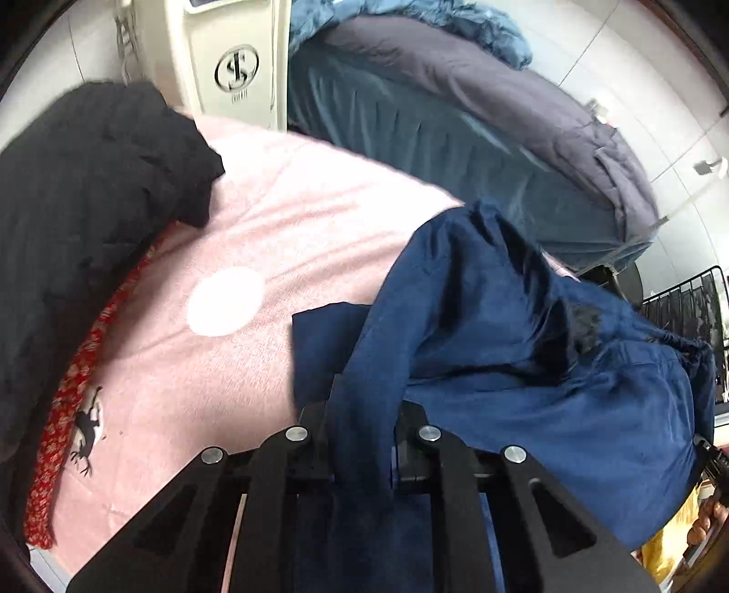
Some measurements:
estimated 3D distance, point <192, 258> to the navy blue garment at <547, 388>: 0.32 m
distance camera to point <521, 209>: 0.79 m
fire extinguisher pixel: Not in frame
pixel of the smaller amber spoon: Can't see any smaller amber spoon
